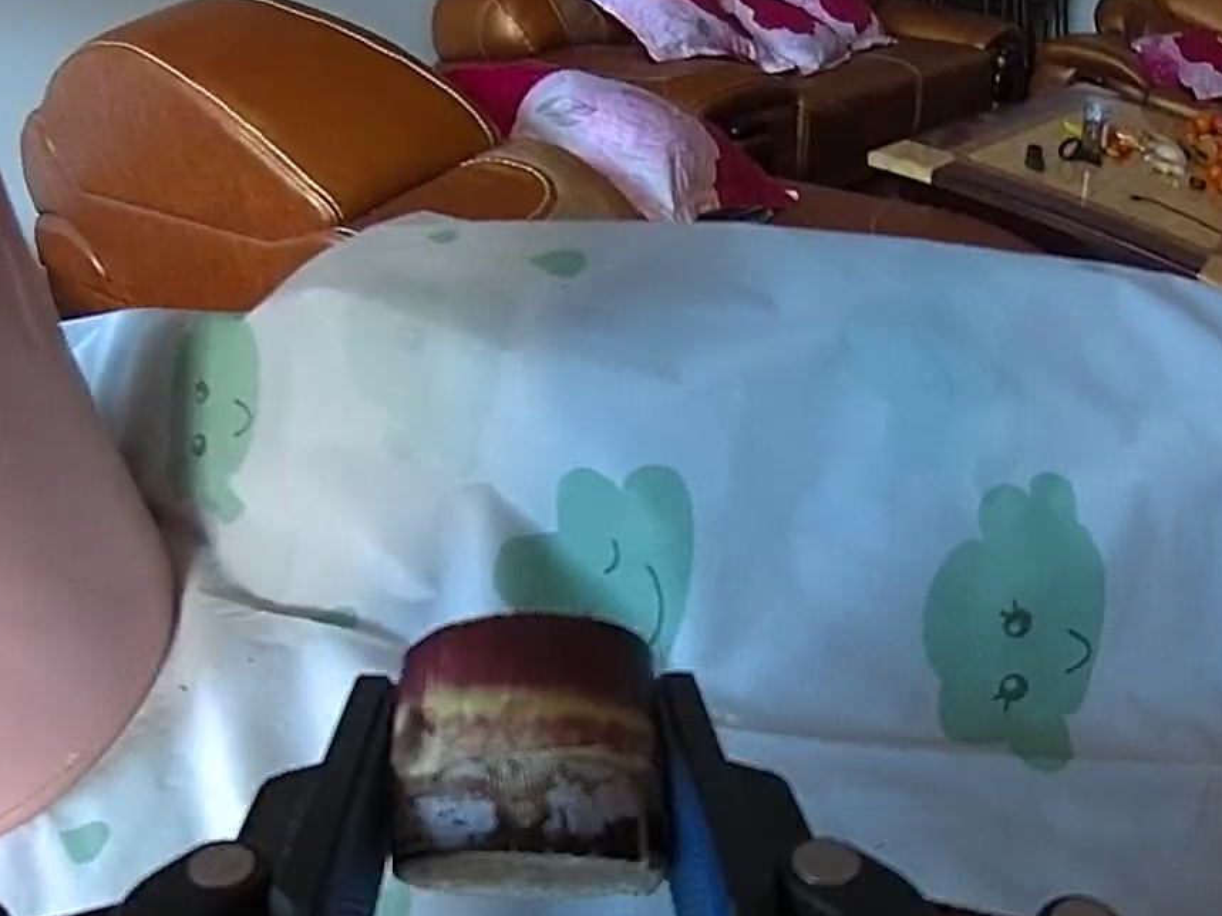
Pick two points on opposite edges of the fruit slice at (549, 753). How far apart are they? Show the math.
True span ≈ 3.2 cm
Edges: (389, 755), (662, 752)
Span in the image = √((662 - 389)² + (755 - 752)²) = 273 px
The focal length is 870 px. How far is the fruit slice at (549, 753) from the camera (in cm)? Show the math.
Depth = focal length × true span / span in the image = 870 × 3.2 / 273 = 10.2 cm
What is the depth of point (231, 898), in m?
0.072
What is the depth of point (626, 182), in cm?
110.8
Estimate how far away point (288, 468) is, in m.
0.215
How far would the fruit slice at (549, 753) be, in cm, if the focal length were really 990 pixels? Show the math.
Depth = focal length × true span / span in the image = 990 × 3.2 / 273 = 11.6 cm
